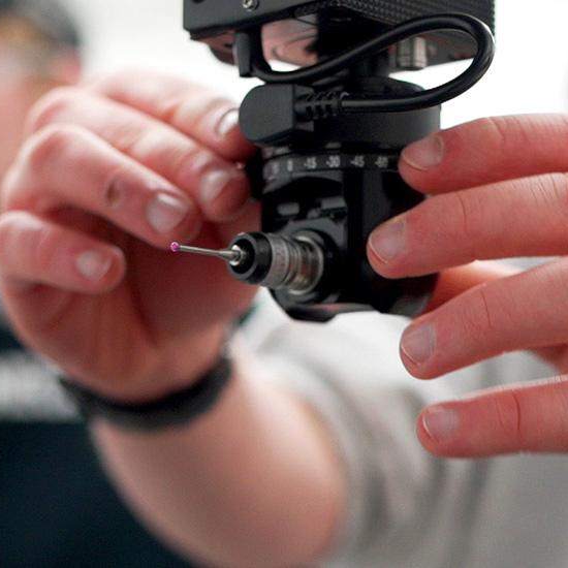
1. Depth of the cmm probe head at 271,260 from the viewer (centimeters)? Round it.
~30 centimeters
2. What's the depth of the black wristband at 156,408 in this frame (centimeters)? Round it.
~44 centimeters
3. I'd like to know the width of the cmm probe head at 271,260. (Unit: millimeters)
~13 millimeters
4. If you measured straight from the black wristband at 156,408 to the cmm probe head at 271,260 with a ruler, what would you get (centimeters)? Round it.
~16 centimeters
